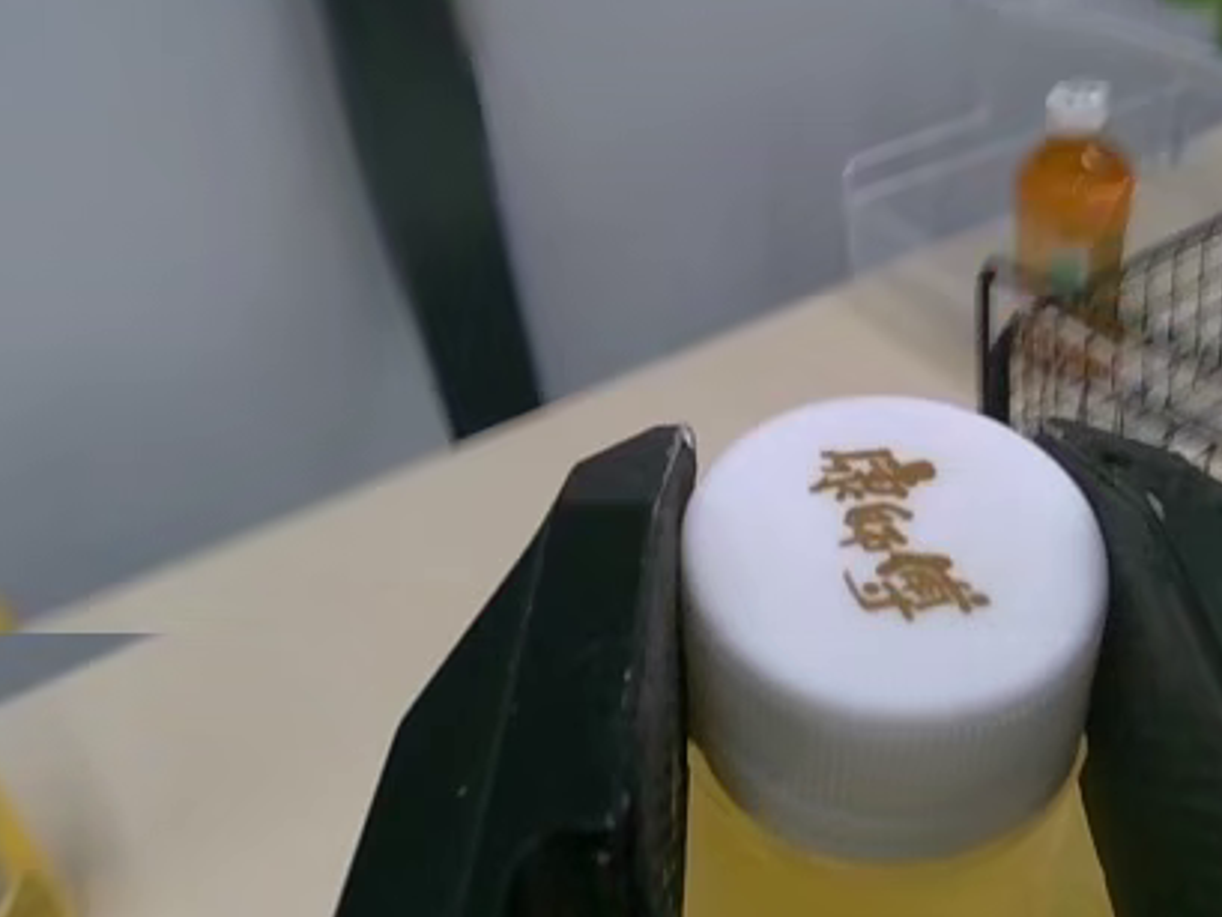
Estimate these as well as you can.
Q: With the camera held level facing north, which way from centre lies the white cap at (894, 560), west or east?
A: east
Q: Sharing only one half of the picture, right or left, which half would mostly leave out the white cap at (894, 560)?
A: left
